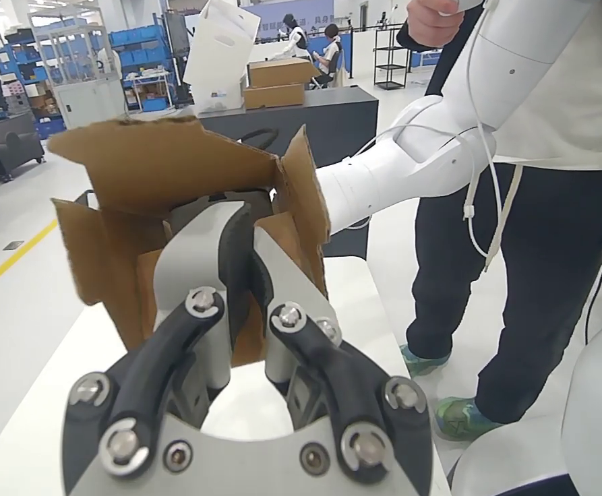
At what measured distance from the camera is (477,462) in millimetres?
726

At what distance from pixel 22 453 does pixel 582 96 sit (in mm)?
960

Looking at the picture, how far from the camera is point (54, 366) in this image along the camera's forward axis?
492 millimetres

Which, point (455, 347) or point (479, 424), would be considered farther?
point (455, 347)

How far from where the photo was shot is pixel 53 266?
5.958 ft

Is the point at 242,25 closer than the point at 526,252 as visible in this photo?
No

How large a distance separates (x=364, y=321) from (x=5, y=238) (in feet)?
9.34

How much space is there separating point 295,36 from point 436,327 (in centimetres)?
512.2

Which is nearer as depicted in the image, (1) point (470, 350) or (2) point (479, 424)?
(2) point (479, 424)

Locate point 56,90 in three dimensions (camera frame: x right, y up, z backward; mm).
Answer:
(-4110, 2675, -4650)

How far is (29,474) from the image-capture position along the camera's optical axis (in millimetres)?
361

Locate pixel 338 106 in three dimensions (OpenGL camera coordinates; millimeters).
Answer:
(124, 470, -1082)

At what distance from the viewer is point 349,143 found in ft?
3.77

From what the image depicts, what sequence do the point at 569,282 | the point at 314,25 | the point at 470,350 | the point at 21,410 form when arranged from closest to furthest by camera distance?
the point at 21,410, the point at 569,282, the point at 470,350, the point at 314,25

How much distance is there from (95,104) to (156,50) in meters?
2.00

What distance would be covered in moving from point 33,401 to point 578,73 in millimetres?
965

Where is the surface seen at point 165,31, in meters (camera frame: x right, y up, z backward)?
(-2.703, 4.420, -5.907)

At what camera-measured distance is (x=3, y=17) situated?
15.855 ft

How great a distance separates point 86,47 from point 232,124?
19.484ft

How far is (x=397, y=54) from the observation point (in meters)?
6.11

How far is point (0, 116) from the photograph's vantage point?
3.32 meters

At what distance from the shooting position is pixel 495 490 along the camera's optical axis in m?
0.67

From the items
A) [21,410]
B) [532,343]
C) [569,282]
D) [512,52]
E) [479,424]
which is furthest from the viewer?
[479,424]
